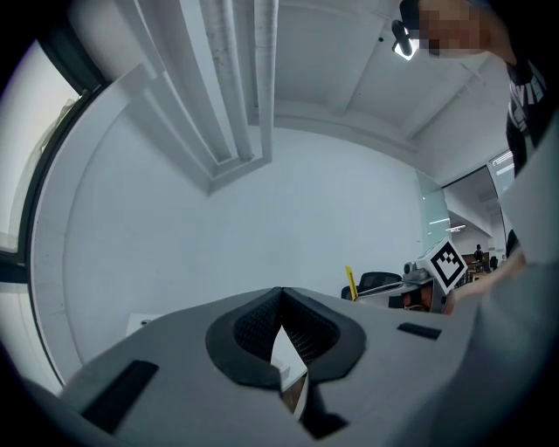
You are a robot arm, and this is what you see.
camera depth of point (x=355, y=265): 1.019 meters
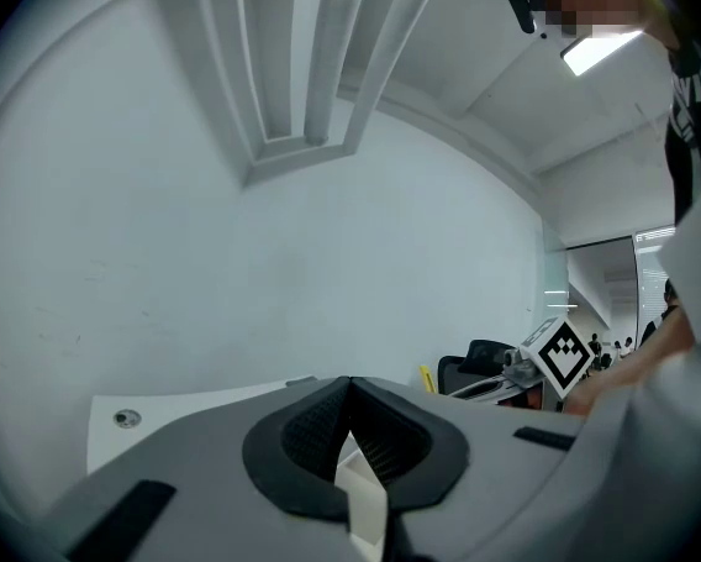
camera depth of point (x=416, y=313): 0.993 meters
